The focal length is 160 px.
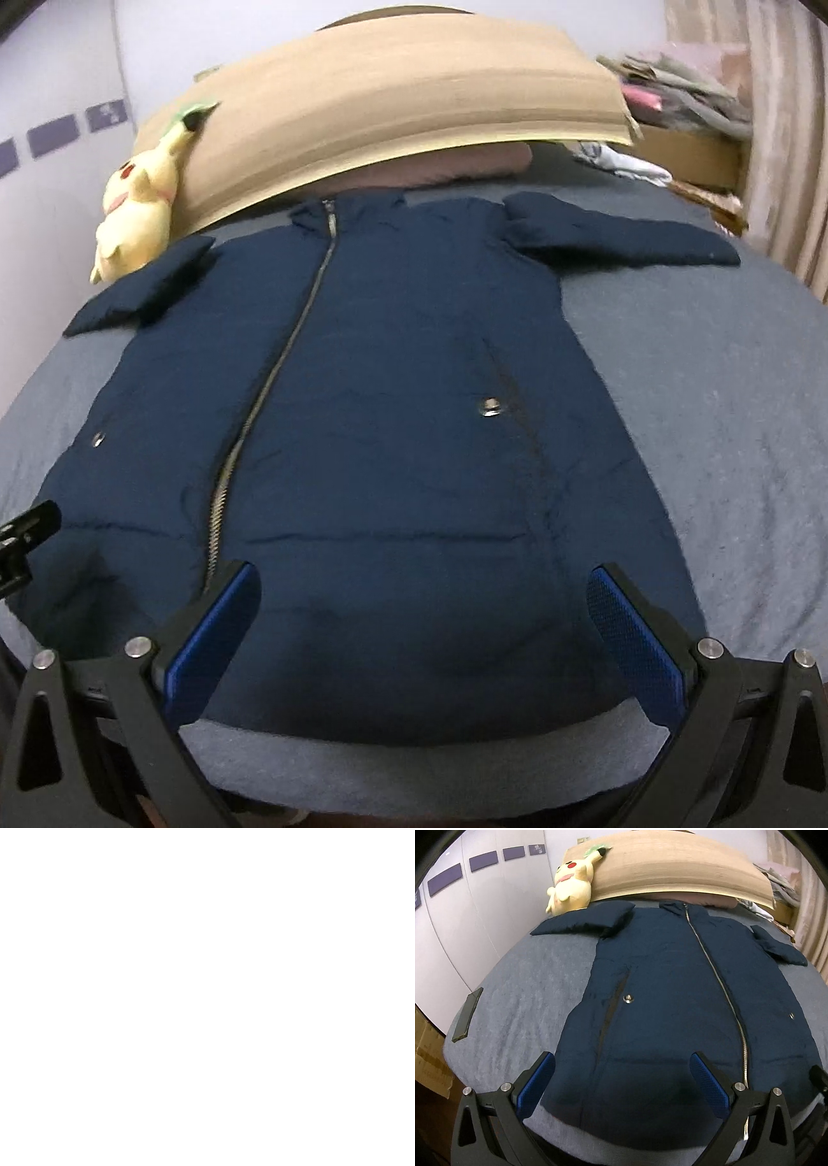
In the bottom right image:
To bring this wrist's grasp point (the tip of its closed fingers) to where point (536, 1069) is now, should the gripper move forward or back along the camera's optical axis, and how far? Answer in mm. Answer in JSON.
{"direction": "back", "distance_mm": 49}

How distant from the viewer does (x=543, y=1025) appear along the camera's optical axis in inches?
8.54

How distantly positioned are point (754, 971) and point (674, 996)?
20.7 centimetres

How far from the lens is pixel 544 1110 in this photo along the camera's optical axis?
138mm

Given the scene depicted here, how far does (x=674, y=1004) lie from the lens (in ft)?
0.650

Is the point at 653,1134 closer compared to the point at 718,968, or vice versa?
the point at 653,1134

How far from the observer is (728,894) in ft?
1.633

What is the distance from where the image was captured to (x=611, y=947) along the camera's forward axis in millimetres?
322

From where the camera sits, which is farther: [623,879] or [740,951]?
[623,879]

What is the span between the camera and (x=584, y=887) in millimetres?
495

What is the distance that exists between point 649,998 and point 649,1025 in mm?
43

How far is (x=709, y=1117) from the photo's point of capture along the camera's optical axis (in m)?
0.106

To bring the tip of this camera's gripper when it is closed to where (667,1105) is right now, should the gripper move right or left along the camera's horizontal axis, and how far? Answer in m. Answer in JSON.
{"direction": "right", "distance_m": 0.044}

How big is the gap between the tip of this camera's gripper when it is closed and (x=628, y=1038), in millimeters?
45

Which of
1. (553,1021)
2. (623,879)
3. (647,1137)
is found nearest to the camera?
(647,1137)

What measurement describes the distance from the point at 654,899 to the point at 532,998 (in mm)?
723

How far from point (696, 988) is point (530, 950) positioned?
442 mm

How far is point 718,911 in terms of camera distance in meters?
0.545

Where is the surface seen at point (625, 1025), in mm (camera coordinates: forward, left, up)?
(186, -5, -23)

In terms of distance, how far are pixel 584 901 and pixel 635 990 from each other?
0.535 meters

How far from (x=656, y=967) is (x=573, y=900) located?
47.7 centimetres

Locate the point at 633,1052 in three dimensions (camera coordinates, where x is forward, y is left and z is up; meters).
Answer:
(0.163, -0.013, -0.049)

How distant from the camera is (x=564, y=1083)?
14.7 centimetres

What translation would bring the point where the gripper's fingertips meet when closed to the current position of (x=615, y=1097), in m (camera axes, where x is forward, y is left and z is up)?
(0.003, 0.005, -0.054)

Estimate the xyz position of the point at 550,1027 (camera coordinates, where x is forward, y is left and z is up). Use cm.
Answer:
(21.5, 10.5, -3.0)

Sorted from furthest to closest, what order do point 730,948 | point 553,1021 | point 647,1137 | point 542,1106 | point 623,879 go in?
point 623,879
point 730,948
point 553,1021
point 542,1106
point 647,1137

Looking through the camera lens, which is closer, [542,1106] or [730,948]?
[542,1106]
